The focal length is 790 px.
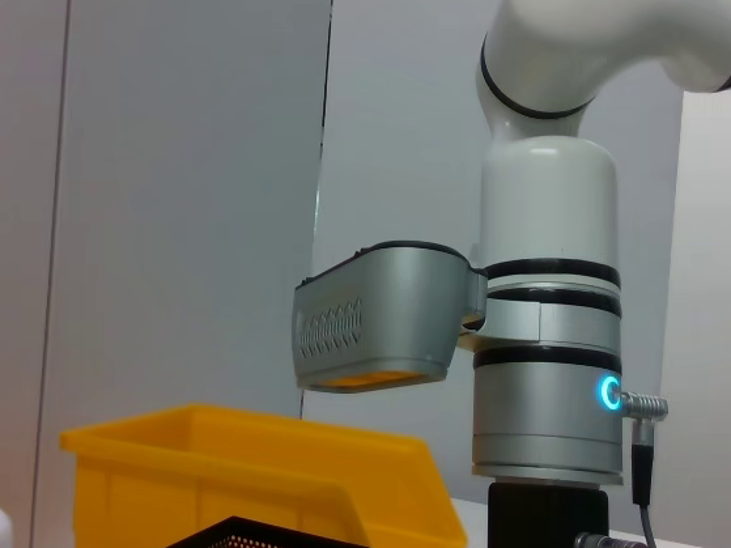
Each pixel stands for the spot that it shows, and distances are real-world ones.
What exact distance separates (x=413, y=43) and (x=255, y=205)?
283 mm

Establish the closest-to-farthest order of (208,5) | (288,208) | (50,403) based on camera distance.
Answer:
1. (50,403)
2. (208,5)
3. (288,208)

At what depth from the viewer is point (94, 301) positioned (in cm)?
60.6

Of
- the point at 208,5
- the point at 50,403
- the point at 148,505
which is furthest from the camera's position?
the point at 208,5

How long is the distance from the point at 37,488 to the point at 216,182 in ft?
1.040

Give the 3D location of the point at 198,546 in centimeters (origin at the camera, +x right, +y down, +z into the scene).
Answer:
(-7.2, 11.7, 34.1)

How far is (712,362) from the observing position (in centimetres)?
256.2

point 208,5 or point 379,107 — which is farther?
point 379,107

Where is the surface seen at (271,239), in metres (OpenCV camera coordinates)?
(-0.101, -0.036, 0.849)

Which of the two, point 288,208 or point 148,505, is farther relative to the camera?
point 288,208

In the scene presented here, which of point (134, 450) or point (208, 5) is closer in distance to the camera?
point (134, 450)

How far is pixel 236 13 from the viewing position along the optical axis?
76.8 cm

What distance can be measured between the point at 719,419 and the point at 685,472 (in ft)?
0.660

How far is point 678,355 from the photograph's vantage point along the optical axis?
2.579m

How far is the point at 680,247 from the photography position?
2577 millimetres

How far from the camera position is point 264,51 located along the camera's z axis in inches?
32.19

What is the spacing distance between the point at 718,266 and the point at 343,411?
78.03 inches

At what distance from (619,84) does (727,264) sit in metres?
1.861

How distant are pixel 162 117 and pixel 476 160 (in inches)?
15.25

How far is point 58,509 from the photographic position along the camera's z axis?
583mm

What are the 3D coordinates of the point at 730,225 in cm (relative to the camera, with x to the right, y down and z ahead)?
(113.6, -15.0, 254.0)

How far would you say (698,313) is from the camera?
2.567 meters

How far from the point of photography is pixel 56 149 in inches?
22.28
